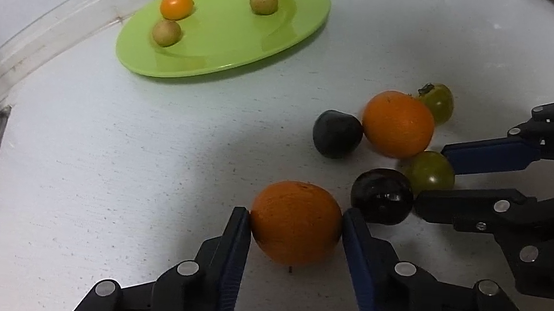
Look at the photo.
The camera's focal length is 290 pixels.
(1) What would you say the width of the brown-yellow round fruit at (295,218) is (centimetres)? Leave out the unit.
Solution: 3.6
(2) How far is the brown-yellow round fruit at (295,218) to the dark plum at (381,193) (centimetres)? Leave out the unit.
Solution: 4.3
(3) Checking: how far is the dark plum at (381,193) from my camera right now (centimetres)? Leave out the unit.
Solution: 12.4
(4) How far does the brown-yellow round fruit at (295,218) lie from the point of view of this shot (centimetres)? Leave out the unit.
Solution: 10.5
